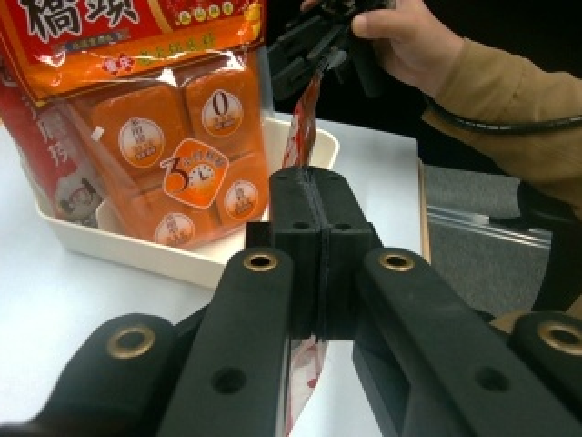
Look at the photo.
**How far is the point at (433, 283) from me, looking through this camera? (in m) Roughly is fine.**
0.07 m

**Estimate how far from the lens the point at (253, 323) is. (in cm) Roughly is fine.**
6 cm

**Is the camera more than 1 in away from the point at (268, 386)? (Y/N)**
Y

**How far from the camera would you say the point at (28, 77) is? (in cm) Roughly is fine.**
23 cm

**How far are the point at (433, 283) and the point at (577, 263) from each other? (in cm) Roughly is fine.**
49 cm

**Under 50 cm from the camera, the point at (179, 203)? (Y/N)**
Y

